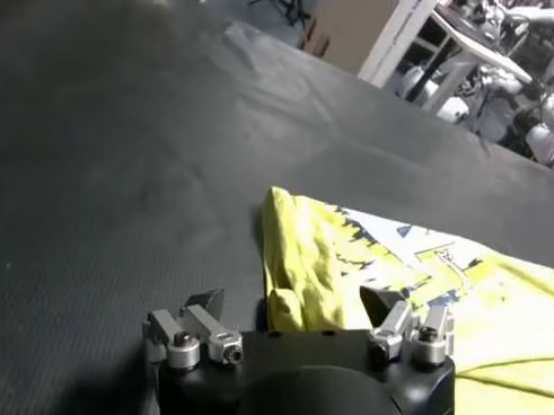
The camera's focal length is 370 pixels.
[INFO] direct distance the point at (494, 46)–the shirt at pixel (301, 282): 64 in
[INFO] camera-to-shirt at pixel (301, 282) distance: 10 in
[INFO] nearer to lens (the point at (351, 209) / the point at (33, 246)): the point at (33, 246)
[INFO] d(the point at (116, 25), the point at (33, 246)): 11 in
[INFO] less depth (the point at (116, 25) vs the point at (134, 340)): the point at (134, 340)
[INFO] the point at (494, 46) z distance from camera: 57 in
